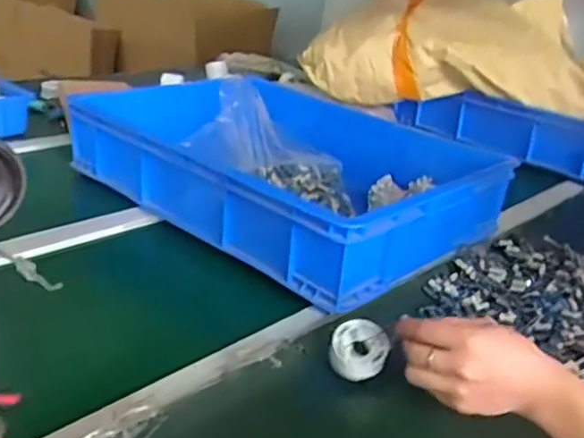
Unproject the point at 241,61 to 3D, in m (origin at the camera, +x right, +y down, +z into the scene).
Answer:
(-0.141, -0.438, 1.788)

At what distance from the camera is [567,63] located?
1342mm

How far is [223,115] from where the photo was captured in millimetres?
1022

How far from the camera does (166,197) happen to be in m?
0.908

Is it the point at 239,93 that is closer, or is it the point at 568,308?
the point at 568,308

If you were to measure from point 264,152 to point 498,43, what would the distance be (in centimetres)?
72.9

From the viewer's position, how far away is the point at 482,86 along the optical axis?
1.358 m

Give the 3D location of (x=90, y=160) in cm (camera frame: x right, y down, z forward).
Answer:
(-31.4, -9.2, 101.9)

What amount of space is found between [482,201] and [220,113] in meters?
0.426

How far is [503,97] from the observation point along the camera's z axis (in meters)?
1.319

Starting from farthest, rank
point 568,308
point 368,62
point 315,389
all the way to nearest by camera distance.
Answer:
point 368,62 → point 568,308 → point 315,389

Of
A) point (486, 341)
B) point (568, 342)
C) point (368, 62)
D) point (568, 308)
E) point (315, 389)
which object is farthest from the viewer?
point (368, 62)

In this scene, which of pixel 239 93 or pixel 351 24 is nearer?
pixel 239 93

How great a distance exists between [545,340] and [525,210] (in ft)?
1.943

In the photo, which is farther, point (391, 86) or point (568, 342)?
point (391, 86)

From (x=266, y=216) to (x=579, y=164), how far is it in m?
0.776

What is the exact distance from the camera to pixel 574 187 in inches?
47.75

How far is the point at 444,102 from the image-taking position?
4.789 ft

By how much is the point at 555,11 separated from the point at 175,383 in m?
1.168

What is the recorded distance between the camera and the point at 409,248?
995mm

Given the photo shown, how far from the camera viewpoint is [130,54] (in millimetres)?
2629

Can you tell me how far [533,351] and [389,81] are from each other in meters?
0.903

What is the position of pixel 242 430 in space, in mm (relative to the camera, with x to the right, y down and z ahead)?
(-42, 183, 561)
